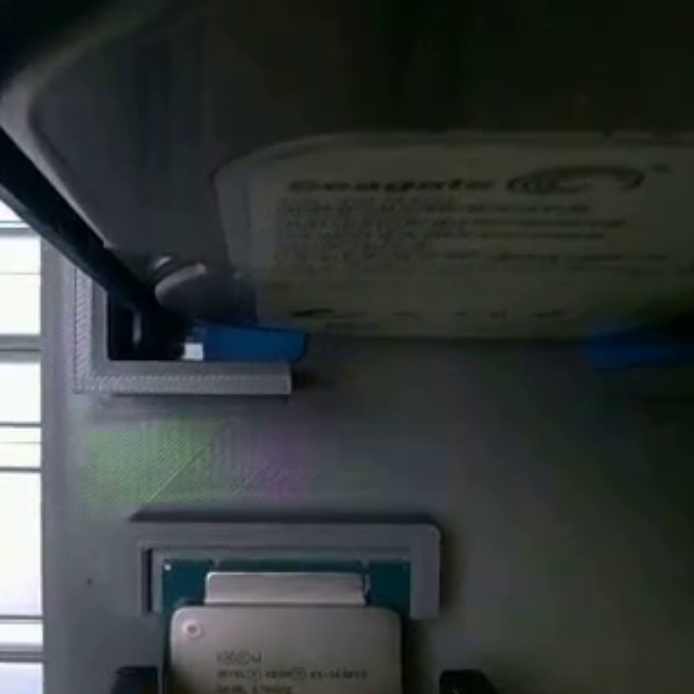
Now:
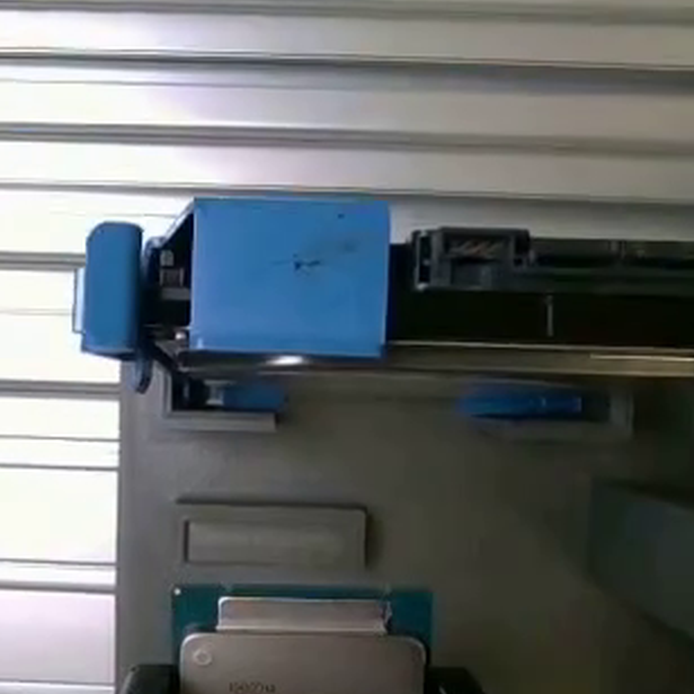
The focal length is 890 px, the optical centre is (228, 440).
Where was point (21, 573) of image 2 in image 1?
out of view
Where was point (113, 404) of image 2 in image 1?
[32, 368]
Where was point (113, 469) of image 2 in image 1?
[34, 469]
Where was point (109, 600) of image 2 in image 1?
[40, 668]
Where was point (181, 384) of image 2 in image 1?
[129, 318]
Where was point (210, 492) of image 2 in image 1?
[189, 497]
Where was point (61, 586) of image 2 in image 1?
out of view
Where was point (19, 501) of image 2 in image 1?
out of view
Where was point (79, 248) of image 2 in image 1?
out of view
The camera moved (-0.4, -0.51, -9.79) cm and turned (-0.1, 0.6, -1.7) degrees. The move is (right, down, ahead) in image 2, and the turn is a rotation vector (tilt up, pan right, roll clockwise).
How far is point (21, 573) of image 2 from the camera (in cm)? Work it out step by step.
In image 1: out of view, so can't triangulate
Estimated depth ≈ 27.9 cm
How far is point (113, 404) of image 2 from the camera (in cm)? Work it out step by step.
In image 1: (32, 368)
Lens distortion: small
Corrected for the turn = (32, 368) rotated by (0.1, -0.6, 1.7) degrees = (24, 360)
Parallax in x = 24 − 113 = -89 px
Pixels from centre = 24 − 228 = -204 px
Depth = (focal length × move right − pixels from centre × move ahead) ÷ parallax = (890 × (-0.4) − (-204) × (-9.79)) ÷ (-89) = (-356 − 1997.16) ÷ (-89) = -2353.16 ÷ (-89) = 26.4 cm
